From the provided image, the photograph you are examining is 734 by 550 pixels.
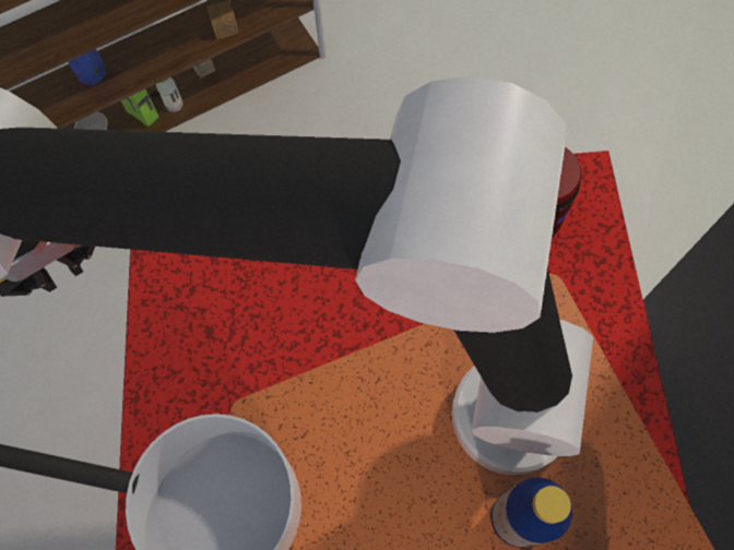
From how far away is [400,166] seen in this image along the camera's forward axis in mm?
400

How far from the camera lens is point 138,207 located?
44.0cm

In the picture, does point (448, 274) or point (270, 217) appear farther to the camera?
point (270, 217)

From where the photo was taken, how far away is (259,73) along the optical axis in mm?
2068

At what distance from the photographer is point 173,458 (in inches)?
32.75

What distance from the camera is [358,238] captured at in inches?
16.06

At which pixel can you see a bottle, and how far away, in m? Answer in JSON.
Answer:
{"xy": [532, 513], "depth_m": 0.669}

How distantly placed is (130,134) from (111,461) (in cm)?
140.3

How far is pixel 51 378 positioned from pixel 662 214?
1553 mm

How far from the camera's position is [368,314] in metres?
0.91

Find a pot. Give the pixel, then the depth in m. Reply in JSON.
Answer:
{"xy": [187, 486], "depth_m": 0.835}

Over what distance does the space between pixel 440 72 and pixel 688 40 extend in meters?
0.69

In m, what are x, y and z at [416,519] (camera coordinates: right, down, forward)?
(0.054, 0.269, 0.821)

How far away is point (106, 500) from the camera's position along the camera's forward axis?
5.436 feet

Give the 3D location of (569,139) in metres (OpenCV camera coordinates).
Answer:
(0.532, -0.358, 1.979)

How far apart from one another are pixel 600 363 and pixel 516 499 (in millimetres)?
253

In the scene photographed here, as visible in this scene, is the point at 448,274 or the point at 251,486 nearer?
the point at 448,274

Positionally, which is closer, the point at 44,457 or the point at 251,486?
the point at 44,457

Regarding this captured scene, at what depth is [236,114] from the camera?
203.4 cm
